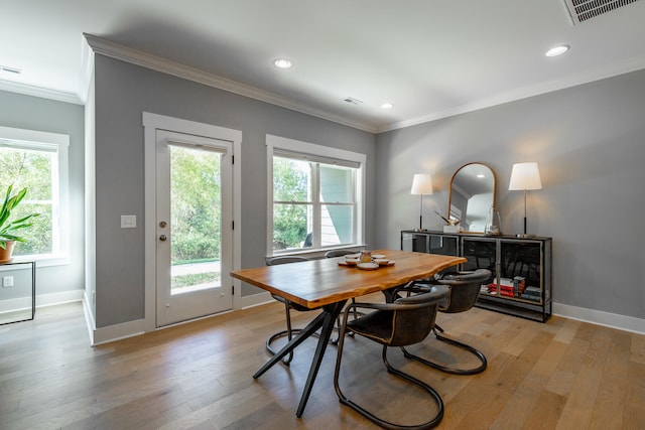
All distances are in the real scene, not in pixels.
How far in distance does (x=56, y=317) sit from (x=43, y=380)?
4.98 ft

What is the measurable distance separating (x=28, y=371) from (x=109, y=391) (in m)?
0.81

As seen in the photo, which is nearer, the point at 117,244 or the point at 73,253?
the point at 117,244

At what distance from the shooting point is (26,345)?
2.60 m

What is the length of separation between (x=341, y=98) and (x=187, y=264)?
109 inches

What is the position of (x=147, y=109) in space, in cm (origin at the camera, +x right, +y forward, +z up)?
(-169, 289, 102)

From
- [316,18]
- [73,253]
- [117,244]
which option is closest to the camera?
[316,18]

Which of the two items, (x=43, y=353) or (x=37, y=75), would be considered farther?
(x=37, y=75)

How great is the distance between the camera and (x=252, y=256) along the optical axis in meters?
3.67

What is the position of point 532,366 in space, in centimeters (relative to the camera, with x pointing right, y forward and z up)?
(161, 229, -116)

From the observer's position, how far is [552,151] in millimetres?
3471

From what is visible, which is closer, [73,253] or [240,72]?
[240,72]

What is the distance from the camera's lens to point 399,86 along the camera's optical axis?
3549mm

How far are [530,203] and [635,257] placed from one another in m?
1.04

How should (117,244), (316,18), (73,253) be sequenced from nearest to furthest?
1. (316,18)
2. (117,244)
3. (73,253)

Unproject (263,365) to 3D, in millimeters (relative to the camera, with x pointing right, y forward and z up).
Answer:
(-453, 2297, -1154)

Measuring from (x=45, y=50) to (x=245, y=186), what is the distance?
2.17 metres

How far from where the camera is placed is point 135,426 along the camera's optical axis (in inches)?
64.5

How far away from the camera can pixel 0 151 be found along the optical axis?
3.39m

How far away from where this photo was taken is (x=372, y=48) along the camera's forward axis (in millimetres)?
2742

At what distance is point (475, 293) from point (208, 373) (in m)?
2.10

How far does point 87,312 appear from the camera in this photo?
3.29m

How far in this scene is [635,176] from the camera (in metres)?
2.98
